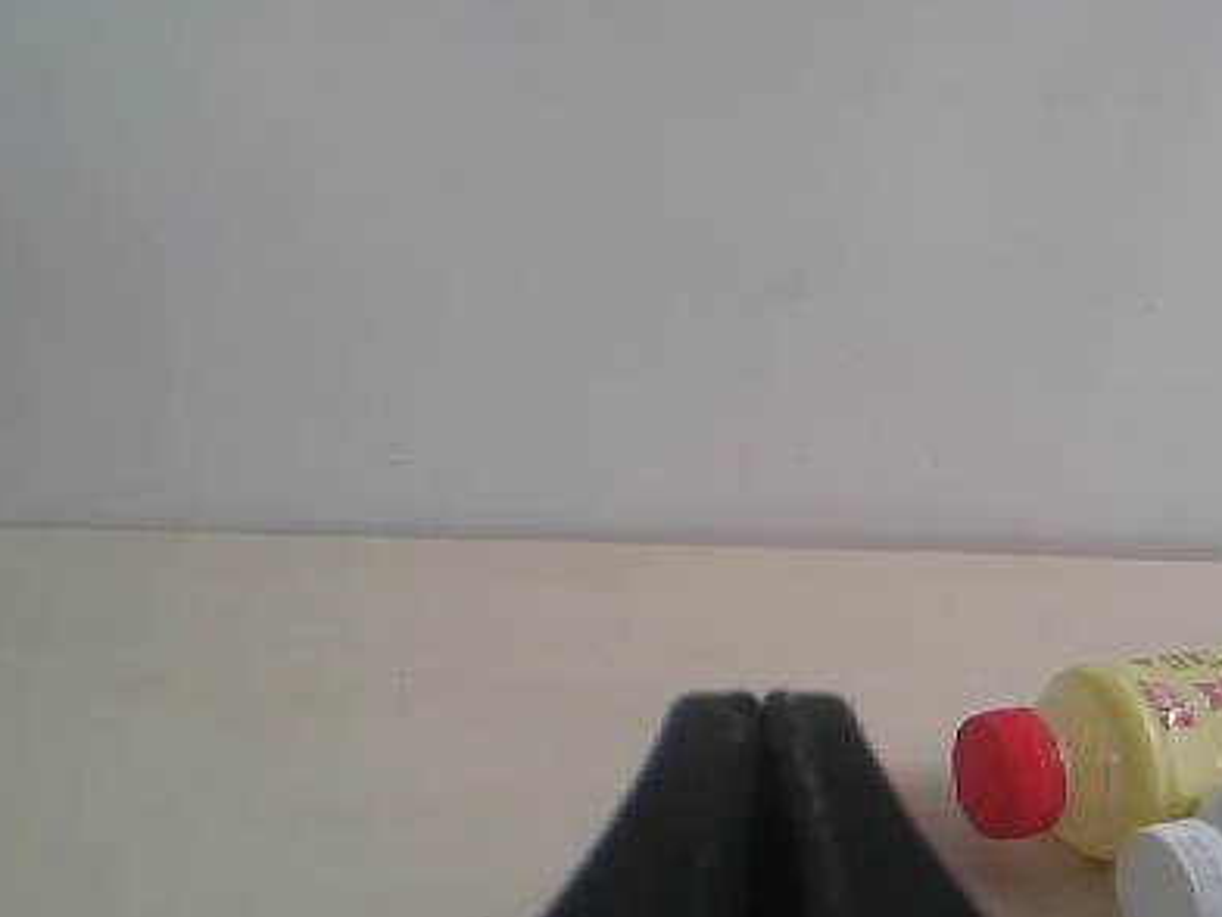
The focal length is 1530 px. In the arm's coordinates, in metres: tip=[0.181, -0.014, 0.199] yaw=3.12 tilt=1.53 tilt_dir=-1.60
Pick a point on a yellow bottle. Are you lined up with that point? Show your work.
Yellow bottle: pixel (1120, 750)
Going straight down, the gripper lands: below the image
Gap right in the image ≈ 0.133 m
Gap up in the image ≈ 0.309 m
Image right, in the arm's axes = (cos(yaw), sin(yaw)) = (cos(3.12), sin(3.12)) = (-1.000, 0.022)
Image up, in the arm's axes = (-sin(yaw), cos(yaw)) = (-0.022, -1.000)
Move = gap right * image right + gap up * image up = 0.133 * (-1.000, 0.022) + 0.309 * (-0.022, -1.000) = (-0.140, -0.306) m
New position = tip + move = (0.181, -0.014) + (-0.140, -0.306) = (0.041, -0.320) m
Distance to move = sqrt((-0.140)^2 + (-0.306)^2) = 0.337 m
Lined up (within 0.02 m)? 0.337 >= 0.02, so no
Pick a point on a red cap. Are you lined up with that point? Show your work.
Red cap: pixel (1008, 771)
Going straight down, the gripper lands: below the image
Gap right in the image ≈ 0.098 m
Gap up in the image ≈ 0.308 m
Image right, in the arm's axes = (cos(yaw), sin(yaw)) = (cos(3.12), sin(3.12)) = (-1.000, 0.022)
Image up, in the arm's axes = (-sin(yaw), cos(yaw)) = (-0.022, -1.000)
Move = gap right * image right + gap up * image up = 0.098 * (-1.000, 0.022) + 0.308 * (-0.022, -1.000) = (-0.105, -0.306) m
New position = tip + move = (0.181, -0.014) + (-0.105, -0.306) = (0.076, -0.320) m
Distance to move = sqrt((-0.105)^2 + (-0.306)^2) = 0.324 m
Lined up (within 0.02 m)? 0.324 >= 0.02, so no
